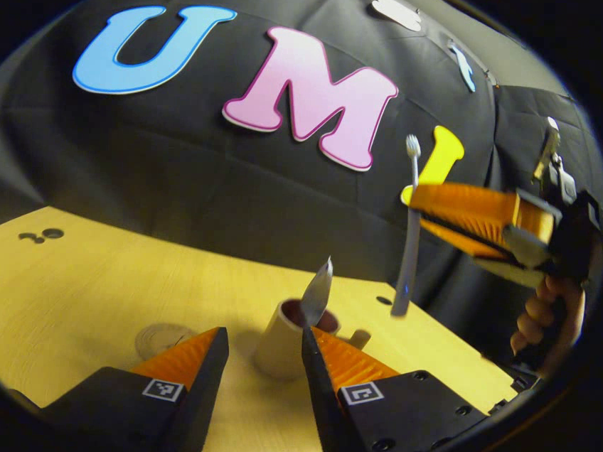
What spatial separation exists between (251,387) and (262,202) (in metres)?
0.41

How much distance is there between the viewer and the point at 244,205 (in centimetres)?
48.9

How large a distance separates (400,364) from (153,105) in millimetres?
723

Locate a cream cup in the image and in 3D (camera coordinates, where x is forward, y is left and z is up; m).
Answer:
(277, 345), at (0.218, 0.022, -0.149)

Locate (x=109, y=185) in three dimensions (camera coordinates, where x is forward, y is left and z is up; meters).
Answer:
(0.369, 0.423, 0.109)

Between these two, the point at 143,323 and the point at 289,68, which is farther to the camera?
the point at 289,68

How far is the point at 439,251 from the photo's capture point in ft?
2.54

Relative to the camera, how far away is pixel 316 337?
0.431ft

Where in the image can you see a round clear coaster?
[161, 337]

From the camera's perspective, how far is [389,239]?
25.72 inches

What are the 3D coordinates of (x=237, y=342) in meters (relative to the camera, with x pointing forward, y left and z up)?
(0.271, 0.085, -0.185)

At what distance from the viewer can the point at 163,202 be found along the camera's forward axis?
43.7 centimetres

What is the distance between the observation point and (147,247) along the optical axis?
1.394 ft

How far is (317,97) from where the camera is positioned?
40.6 centimetres

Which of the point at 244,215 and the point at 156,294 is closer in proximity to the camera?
the point at 156,294

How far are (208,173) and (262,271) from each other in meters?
0.29

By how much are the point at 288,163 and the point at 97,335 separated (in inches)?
18.68

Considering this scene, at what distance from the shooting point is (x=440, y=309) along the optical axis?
84.5 centimetres

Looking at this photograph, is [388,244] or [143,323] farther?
[388,244]

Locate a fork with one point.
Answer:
[409,239]

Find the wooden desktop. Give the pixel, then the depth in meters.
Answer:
(99,288), 0.229 meters

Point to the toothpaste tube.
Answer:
(317,292)
